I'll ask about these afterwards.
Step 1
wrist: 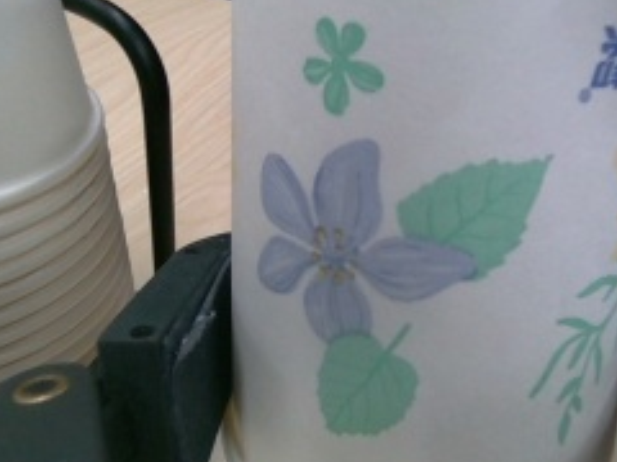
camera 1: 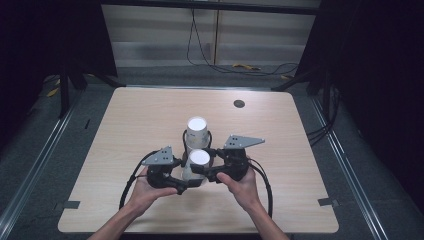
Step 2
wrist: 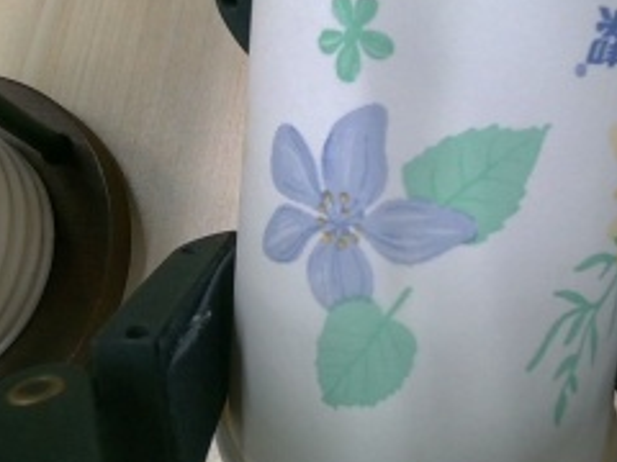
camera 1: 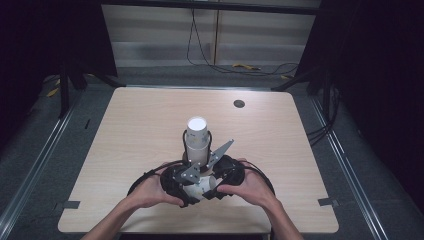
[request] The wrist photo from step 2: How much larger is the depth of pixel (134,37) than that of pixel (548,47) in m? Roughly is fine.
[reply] 0.13
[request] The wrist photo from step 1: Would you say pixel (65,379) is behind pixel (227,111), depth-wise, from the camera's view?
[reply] no
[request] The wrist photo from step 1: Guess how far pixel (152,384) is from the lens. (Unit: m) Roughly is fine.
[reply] 0.06
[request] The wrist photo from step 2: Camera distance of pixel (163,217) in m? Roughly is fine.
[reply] 0.16
